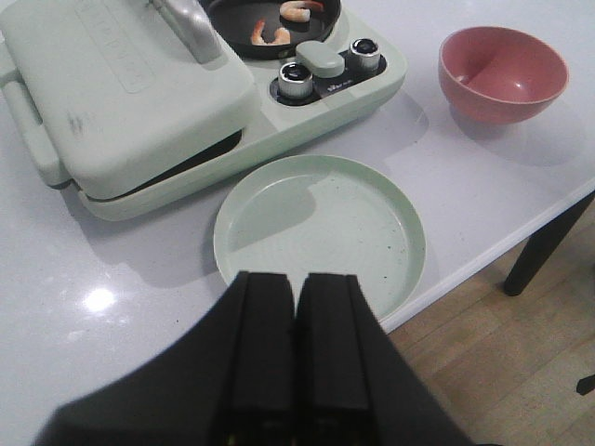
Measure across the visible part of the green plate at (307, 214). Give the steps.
Physical span ≈ 18.5 cm
Endpoints: (222, 205), (424, 252)
Apparent span = √((424 - 222)² + (252 - 205)²) = 207 px
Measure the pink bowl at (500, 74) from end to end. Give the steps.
Physical span ≈ 13.3 cm
Endpoints: (439, 75), (568, 75)
Apparent span = 568 - 439 = 129 px
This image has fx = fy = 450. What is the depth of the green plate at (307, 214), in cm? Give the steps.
Depth = focal length · physical span / apparent span = 450 · 18.5 / 207 = 40.2 cm
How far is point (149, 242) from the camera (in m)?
0.413
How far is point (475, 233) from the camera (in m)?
0.430
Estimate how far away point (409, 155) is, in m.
0.487
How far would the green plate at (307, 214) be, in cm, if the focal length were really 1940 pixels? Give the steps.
Depth = focal length · physical span / apparent span = 1940 · 18.5 / 207 = 173.4 cm
